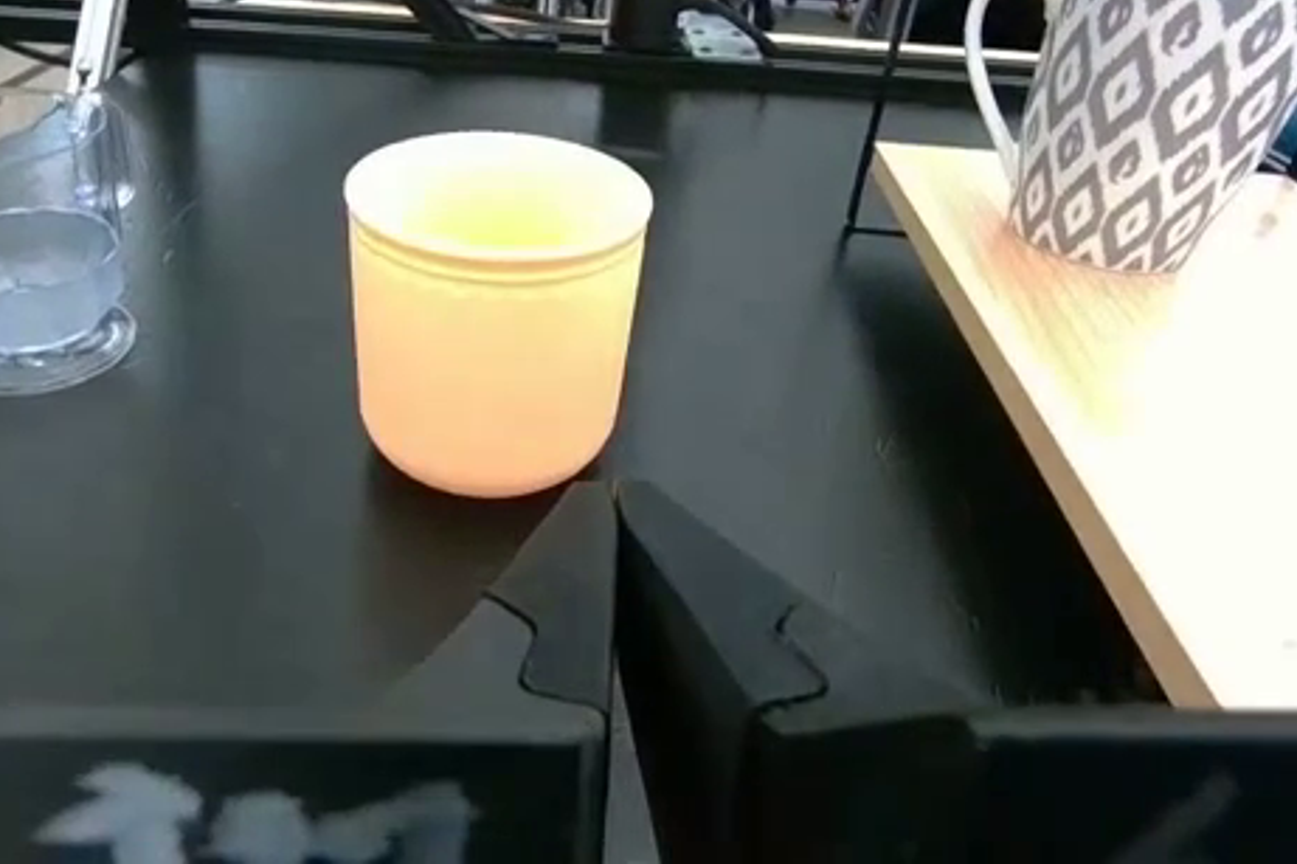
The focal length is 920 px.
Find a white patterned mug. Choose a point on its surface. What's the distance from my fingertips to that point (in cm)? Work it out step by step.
Where the fingertips would meet: pixel (608, 520), depth ≈ 10.9 cm
White patterned mug: pixel (1174, 91), depth ≈ 28.9 cm
Forward = object depth - fingertip depth = 28.9 - 10.9 = 18.0 cm
Right of the fingertips ≈ 19.8 cm
Down from the fingertips ≈ -10.5 cm
Straight-line distance = √(forward² + right² + down²) = √(18.0² + 19.8² + (-10.5)²) = 28.7 cm
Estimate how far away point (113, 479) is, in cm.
28.2
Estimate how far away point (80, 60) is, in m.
0.578
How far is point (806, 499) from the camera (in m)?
0.293
